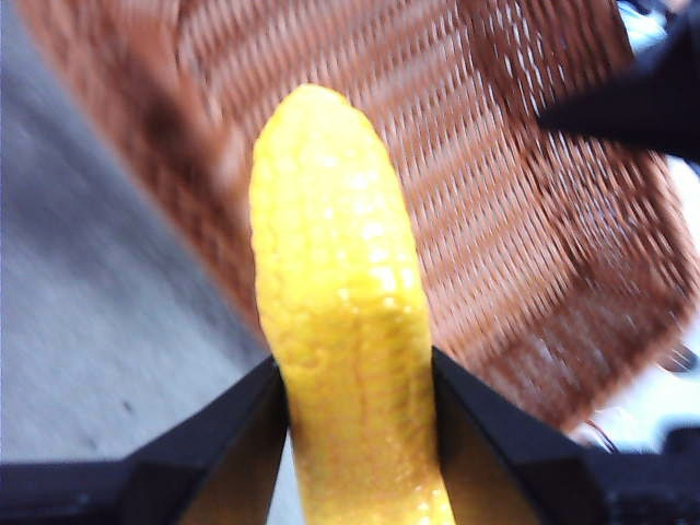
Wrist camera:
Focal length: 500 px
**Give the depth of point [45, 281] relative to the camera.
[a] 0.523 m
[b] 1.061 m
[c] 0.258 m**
[c] 0.258 m

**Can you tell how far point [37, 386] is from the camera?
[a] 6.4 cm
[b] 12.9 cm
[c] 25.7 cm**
[c] 25.7 cm

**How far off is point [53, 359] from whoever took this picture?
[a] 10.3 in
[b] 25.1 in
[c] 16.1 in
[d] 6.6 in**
[a] 10.3 in

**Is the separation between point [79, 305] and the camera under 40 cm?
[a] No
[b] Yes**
[b] Yes

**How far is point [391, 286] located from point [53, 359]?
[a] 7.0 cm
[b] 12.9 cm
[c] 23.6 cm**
[c] 23.6 cm

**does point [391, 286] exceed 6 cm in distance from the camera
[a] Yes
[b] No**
[a] Yes

